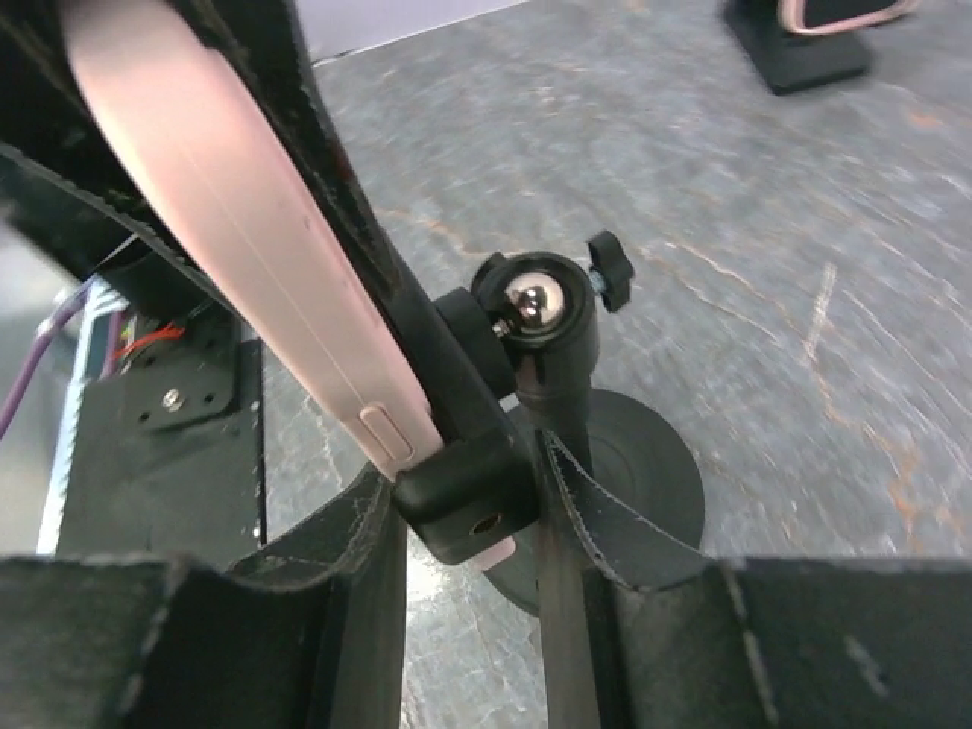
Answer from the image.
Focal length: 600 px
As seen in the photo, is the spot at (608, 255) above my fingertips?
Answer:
yes
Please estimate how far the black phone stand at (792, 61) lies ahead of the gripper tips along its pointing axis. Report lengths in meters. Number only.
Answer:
0.337
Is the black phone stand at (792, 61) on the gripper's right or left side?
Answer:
right
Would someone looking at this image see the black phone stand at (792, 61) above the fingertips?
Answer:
yes
